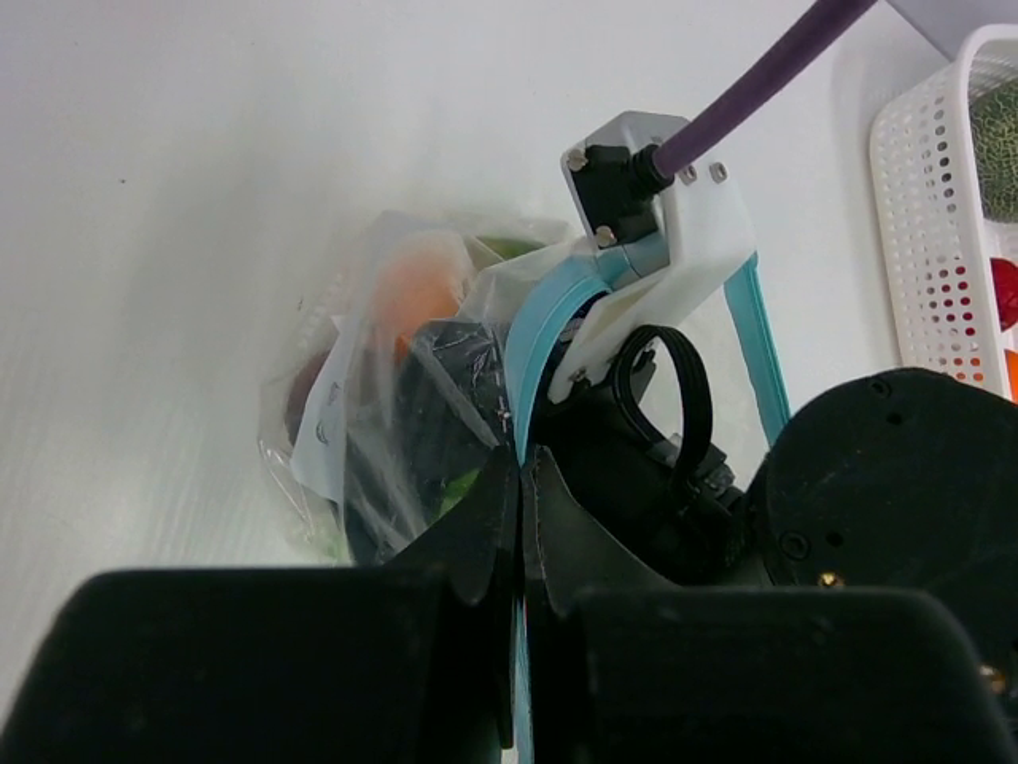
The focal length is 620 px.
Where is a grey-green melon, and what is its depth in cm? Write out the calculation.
Position in the image: (994, 112)
Edges: (994, 91), (994, 218)
Size in pixels = 218 - 91 = 127 px
Real size ≈ 10.4 cm
Depth = focal length × real size / size in pixels = 620 × 10.4 / 127 = 50.8 cm
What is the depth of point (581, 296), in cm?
15.3
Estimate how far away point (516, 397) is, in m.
0.146
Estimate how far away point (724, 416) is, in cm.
42.2
